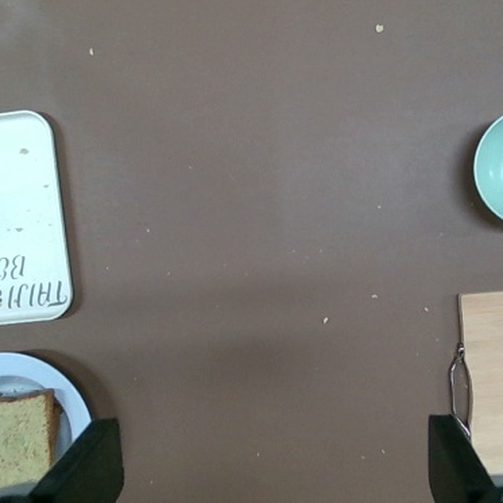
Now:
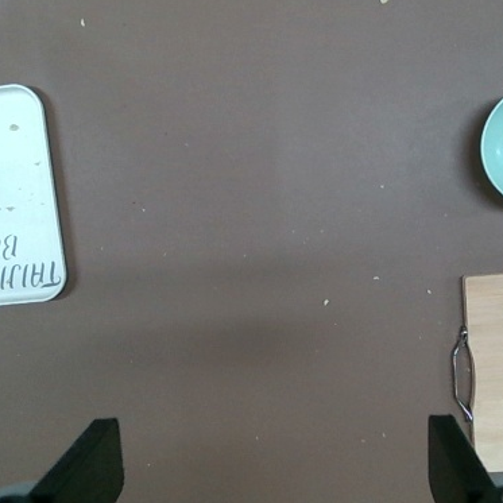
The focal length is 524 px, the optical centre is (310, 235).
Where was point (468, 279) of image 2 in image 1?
[464, 297]
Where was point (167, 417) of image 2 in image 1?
[170, 434]
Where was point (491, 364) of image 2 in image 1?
[488, 380]
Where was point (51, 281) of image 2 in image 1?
[58, 300]
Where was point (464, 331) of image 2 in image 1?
[461, 347]
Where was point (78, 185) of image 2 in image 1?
[85, 206]
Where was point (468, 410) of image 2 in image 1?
[466, 427]
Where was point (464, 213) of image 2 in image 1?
[459, 233]
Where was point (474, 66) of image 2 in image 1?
[466, 91]
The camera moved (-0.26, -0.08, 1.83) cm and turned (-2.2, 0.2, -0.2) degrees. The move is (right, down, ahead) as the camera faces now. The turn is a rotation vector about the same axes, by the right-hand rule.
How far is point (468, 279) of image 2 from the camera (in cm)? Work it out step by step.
Same point in image 1: (464, 297)
Lens distortion: small
Corrected for the turn = (464, 297) rotated by (2.2, -0.2, 0.2) degrees = (461, 277)
Shift in x = 461 - 468 = -7 px, too small to triangulate
Estimated depth ≈ 60.2 cm
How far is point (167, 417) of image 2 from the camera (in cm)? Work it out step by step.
Same point in image 1: (170, 434)
Lens distortion: small
Corrected for the turn = (170, 434) rotated by (2.2, -0.2, 0.2) degrees = (169, 411)
Shift in y = 411 - 417 = -6 px, too small to triangulate
Estimated depth ≈ 65.4 cm
